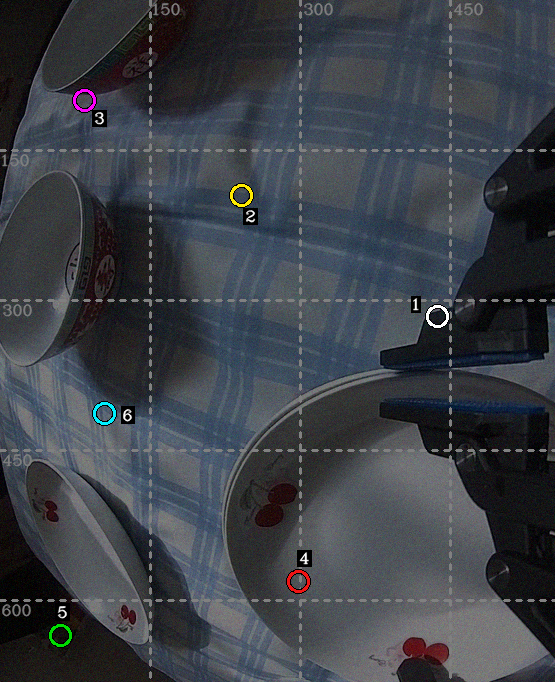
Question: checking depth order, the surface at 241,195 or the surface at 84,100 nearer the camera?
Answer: The surface at 241,195.

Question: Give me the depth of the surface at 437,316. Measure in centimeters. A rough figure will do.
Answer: About 9 centimetres.

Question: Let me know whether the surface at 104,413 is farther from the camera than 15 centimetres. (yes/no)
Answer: Yes.

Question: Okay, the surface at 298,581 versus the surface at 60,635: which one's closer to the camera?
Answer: The surface at 298,581.

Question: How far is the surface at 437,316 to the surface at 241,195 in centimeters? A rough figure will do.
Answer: About 11 centimetres.

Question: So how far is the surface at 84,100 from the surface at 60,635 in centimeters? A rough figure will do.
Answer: About 119 centimetres.

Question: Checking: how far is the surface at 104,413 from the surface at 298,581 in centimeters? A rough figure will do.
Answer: About 16 centimetres.

